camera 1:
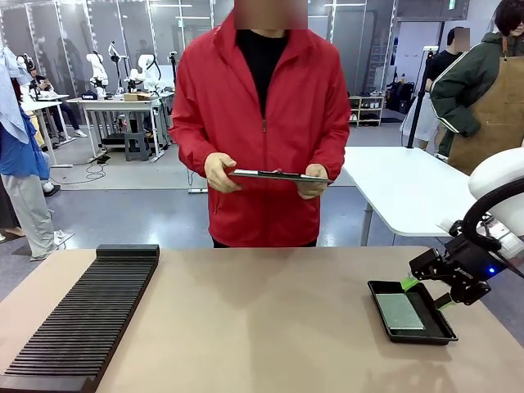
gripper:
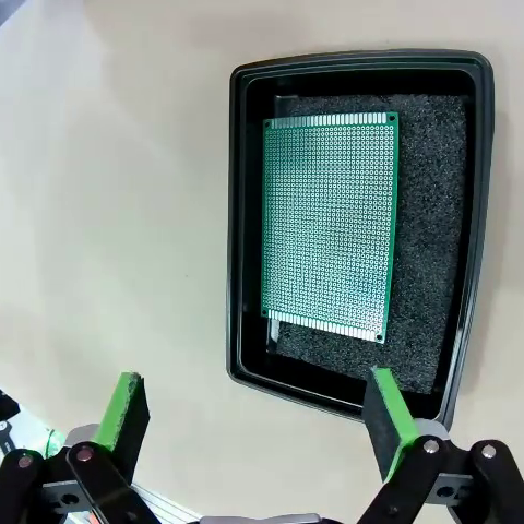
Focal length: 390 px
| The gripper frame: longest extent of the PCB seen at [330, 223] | 121 mm |
